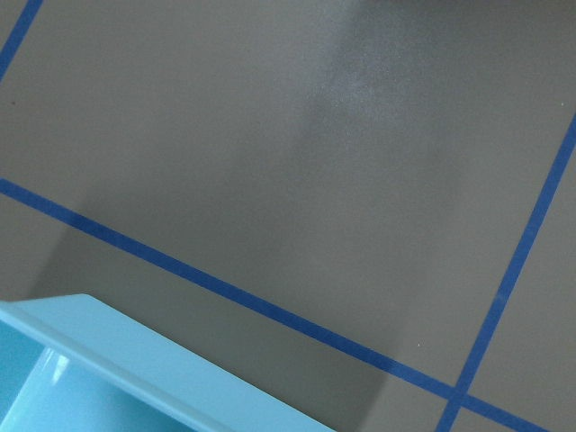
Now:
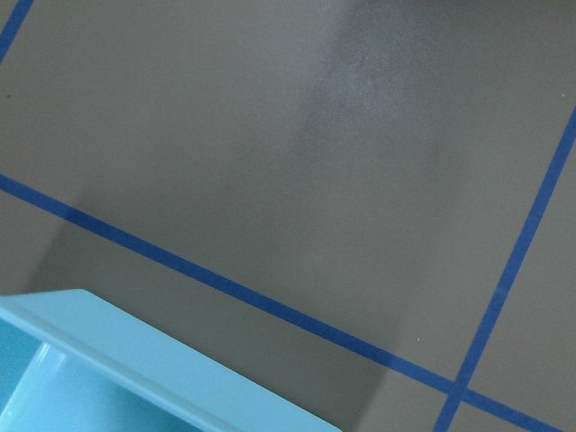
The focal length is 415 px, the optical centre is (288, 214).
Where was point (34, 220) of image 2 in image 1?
[39, 225]
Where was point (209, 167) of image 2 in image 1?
[212, 174]
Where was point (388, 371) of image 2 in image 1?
[388, 376]
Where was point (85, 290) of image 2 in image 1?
[88, 295]
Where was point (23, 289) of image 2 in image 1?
[28, 293]
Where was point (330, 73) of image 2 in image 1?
[332, 81]
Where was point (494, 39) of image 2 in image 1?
[494, 48]
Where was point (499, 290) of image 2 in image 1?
[498, 296]
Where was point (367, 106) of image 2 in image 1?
[369, 114]
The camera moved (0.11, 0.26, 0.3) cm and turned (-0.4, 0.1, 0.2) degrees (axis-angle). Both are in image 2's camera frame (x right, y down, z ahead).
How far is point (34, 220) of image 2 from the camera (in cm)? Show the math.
In image 1: (39, 225)
Lens distortion: small
Corrected for the turn = (39, 225) rotated by (0.4, -0.1, -0.2) degrees = (38, 223)
Parallax in x = 38 - 34 = 4 px, too small to triangulate
Depth by eye ≈ 29.1 cm
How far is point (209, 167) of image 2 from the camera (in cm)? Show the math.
In image 1: (212, 174)
Lens distortion: small
Corrected for the turn = (212, 174) rotated by (0.4, -0.1, -0.2) degrees = (211, 171)
Parallax in y = 171 - 167 = 4 px, too small to triangulate
Depth by eye ≈ 29.5 cm
